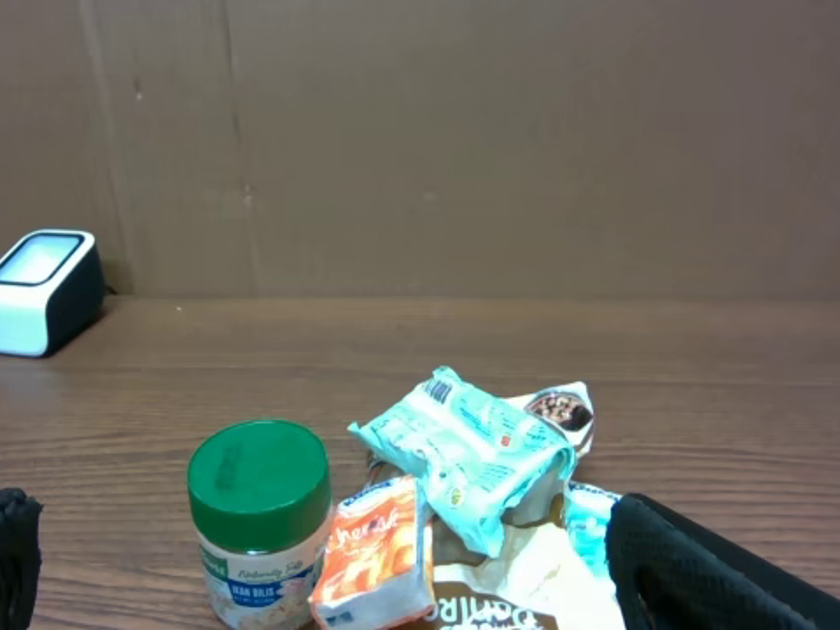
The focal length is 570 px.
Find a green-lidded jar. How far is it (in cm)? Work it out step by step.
Location: (258, 475)
Endpoints: (195, 524), (328, 524)
Size in pixels = 328 - 195 = 133 px
True size: about 5.9 cm
Distance from the camera = focal length * true size / size in pixels = 570 * 5.9 / 133 = 25.3 cm
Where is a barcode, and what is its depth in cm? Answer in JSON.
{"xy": [436, 387], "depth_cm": 34.1}
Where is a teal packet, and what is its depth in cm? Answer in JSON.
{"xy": [487, 455], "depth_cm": 28.7}
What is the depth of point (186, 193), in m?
0.606
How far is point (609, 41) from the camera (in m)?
0.502
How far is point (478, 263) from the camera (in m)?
0.601
